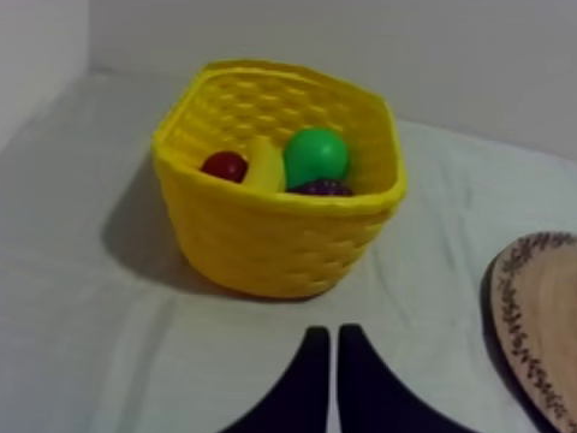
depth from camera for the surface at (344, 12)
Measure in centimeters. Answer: 58.8cm
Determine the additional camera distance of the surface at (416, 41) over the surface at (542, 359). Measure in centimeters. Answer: 27.6cm
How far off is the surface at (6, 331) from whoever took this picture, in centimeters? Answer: 28.6cm
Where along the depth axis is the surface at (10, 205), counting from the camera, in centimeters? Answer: 39.5cm
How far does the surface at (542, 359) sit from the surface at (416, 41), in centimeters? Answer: 45.5cm
